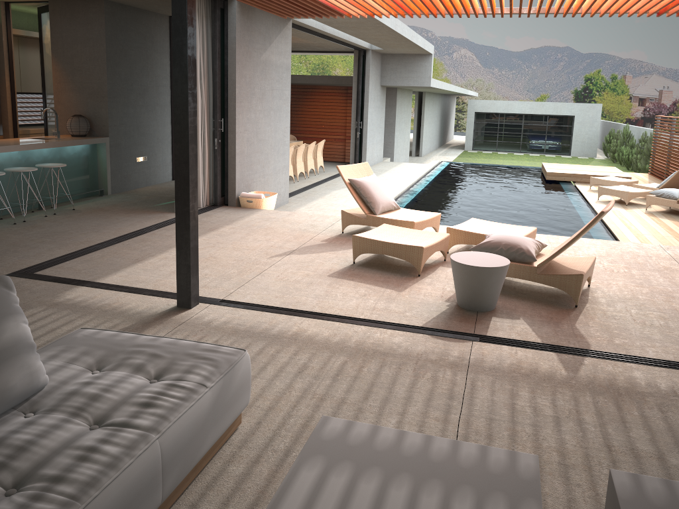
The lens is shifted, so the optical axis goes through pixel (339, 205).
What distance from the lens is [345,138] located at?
2121 cm

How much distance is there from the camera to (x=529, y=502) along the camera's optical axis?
2.05 metres

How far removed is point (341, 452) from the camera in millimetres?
2297

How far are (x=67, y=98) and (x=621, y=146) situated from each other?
23.8m

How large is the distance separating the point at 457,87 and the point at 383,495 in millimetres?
24460

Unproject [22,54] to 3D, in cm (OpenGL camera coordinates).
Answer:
(-551, 262, -1019)

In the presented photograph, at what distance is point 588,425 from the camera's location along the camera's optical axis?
9.92 feet

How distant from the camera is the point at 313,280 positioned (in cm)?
532

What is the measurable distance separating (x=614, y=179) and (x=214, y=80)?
999cm

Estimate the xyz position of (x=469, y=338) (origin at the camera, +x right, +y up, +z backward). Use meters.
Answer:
(0.90, -0.93, -4.08)

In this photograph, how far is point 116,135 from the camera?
927 cm

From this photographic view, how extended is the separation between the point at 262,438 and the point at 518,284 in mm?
3310

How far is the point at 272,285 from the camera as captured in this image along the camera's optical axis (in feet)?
16.8

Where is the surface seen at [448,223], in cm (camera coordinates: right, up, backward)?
(178, -29, -955)

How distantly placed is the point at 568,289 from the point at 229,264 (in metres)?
3.11

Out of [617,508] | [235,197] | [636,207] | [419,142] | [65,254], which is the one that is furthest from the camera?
[419,142]

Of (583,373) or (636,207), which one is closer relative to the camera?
(583,373)

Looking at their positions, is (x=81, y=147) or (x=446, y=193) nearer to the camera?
(x=81, y=147)

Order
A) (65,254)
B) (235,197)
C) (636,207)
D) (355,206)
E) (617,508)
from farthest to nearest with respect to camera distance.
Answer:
1. (636,207)
2. (355,206)
3. (235,197)
4. (65,254)
5. (617,508)

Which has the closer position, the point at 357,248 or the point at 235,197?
the point at 357,248

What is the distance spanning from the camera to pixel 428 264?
235 inches

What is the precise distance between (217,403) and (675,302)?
4248 mm

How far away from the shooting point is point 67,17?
896cm
